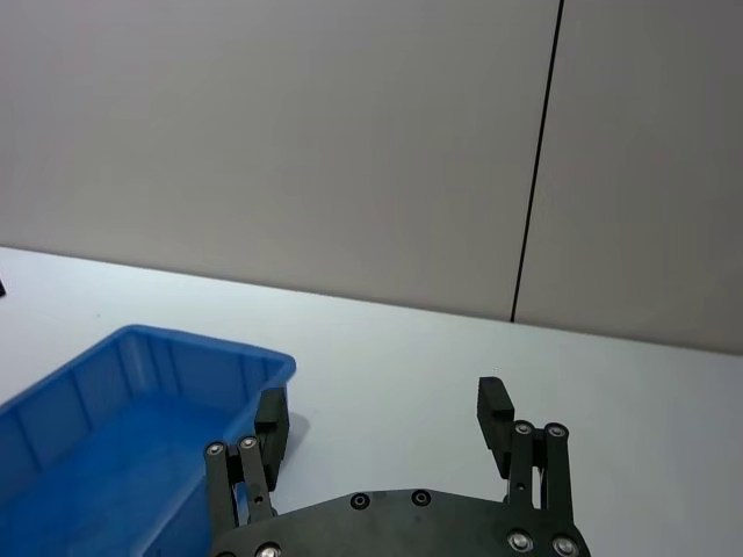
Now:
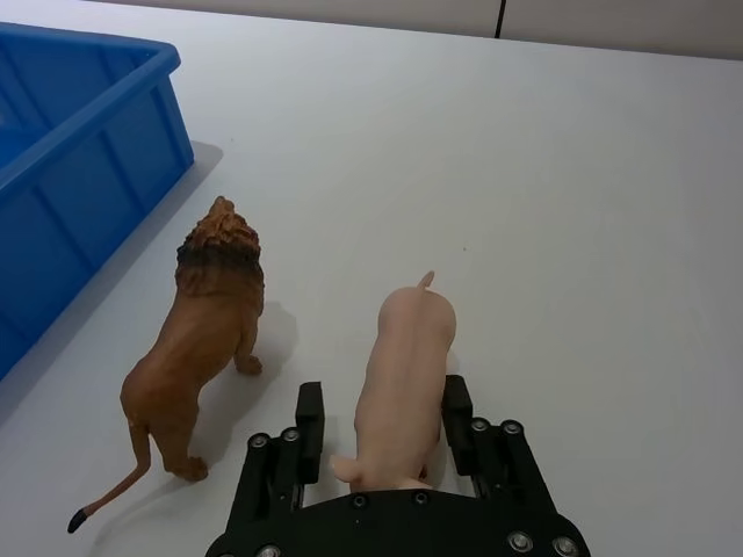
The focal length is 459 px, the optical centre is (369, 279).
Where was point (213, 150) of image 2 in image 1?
[301, 420]
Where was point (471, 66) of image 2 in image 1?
[497, 348]
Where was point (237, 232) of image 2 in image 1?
hidden
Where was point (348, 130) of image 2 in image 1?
[407, 406]
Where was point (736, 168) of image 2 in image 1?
[718, 455]
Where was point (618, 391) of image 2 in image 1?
out of view
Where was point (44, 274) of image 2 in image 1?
[198, 542]
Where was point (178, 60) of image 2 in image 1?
[295, 368]
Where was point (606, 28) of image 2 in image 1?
[598, 320]
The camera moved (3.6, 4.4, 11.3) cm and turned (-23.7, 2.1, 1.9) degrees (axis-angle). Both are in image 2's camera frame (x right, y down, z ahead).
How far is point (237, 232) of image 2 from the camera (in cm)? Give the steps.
Same point in image 1: hidden, so can't triangulate
Depth: about 17.0 cm
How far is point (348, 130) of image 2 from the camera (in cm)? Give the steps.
Same point in image 1: (407, 406)
Lens distortion: small
Without the rotation = (407, 406) rotated by (23.7, -2.1, -1.9) degrees = (390, 212)
Disparity in y = 212 - 130 = 82 px
Pixels from centre = 212 - 279 = -67 px
Depth = (focal length * move down - pixels from centre * move ahead) / disparity = (459 * 4.4 - (-67) * 11.3) / 82 = (2019.6 - (-757.1)) / 82 = 2776.7 / 82 = 33.9 cm
